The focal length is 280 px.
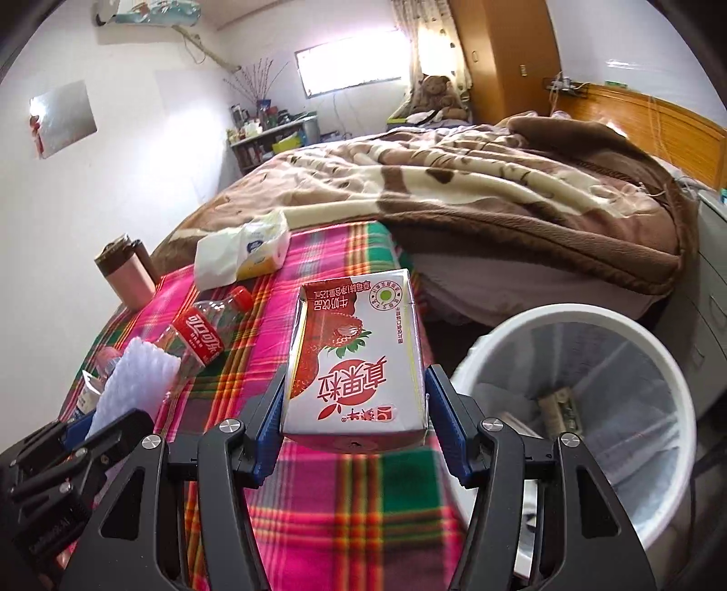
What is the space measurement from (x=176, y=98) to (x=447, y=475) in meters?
2.311

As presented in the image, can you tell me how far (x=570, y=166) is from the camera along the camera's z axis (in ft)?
2.080

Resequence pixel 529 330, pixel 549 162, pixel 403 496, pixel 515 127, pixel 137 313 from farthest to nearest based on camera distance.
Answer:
pixel 515 127 > pixel 549 162 > pixel 137 313 > pixel 529 330 > pixel 403 496

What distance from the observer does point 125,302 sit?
39.7 centimetres

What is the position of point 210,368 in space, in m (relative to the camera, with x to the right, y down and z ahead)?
(-0.152, 0.069, 0.260)

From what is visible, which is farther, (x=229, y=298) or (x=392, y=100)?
(x=392, y=100)

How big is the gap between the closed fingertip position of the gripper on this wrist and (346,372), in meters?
0.037

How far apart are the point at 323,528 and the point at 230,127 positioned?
271.1 centimetres

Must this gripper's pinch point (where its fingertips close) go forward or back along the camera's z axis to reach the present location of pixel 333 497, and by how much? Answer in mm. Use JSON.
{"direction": "forward", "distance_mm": 19}

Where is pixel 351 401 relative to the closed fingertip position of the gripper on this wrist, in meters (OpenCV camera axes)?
(-0.003, -0.005, -0.042)

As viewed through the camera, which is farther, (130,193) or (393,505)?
(130,193)

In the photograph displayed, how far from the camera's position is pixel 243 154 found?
6.795ft

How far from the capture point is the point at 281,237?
0.365 m

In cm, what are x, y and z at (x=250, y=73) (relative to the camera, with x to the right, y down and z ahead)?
(-98.4, -212.1, 181.4)

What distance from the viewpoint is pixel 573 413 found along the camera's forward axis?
224 mm

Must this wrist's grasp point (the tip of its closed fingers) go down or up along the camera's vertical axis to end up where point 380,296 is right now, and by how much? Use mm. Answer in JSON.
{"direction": "up", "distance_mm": 39}

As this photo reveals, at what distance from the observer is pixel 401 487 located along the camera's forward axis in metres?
0.146

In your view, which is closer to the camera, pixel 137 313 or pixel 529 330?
pixel 529 330

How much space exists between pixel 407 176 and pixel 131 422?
28.84 inches

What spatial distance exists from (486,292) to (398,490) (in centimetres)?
39.8

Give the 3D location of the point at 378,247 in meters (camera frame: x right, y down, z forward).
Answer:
(0.028, -0.072, 0.362)

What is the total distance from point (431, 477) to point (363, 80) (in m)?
2.719

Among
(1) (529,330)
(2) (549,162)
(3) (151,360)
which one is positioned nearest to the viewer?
(3) (151,360)

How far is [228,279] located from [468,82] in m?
2.487

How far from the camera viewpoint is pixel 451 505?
12.9cm

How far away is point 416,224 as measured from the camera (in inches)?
17.26

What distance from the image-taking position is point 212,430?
0.070 meters
